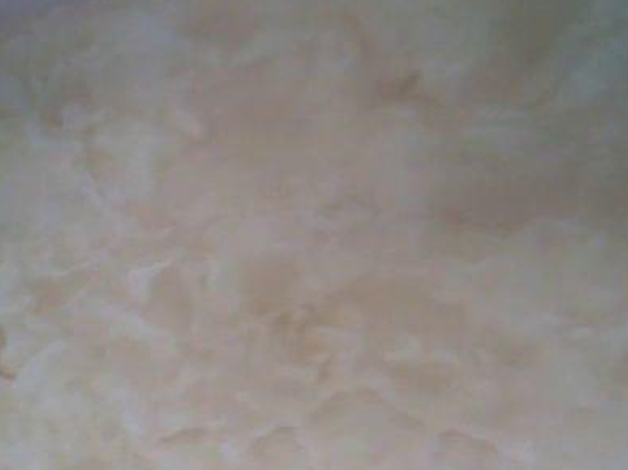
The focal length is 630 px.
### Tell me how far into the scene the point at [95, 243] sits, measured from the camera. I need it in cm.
26.3 centimetres

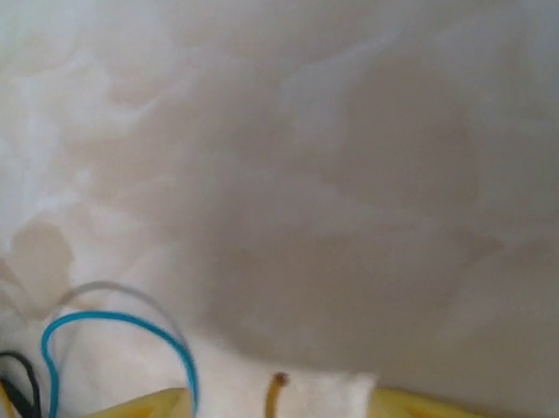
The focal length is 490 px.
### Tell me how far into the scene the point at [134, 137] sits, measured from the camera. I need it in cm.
10.1 centimetres

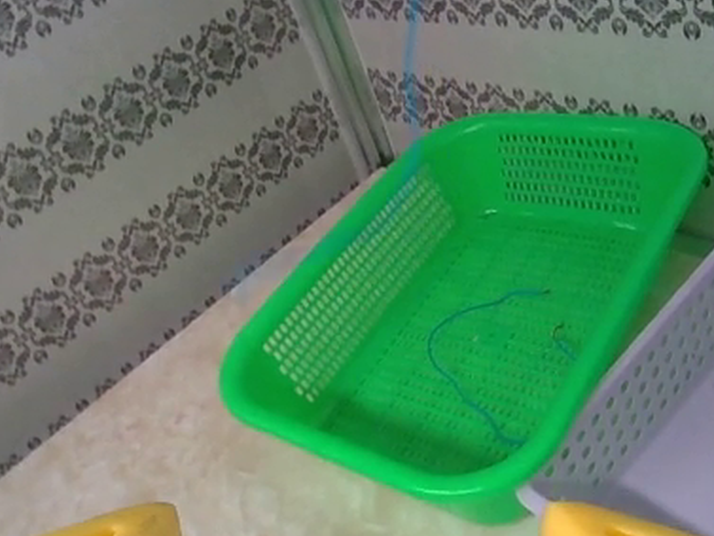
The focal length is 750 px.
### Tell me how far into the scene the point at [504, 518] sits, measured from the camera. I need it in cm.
47.6 centimetres

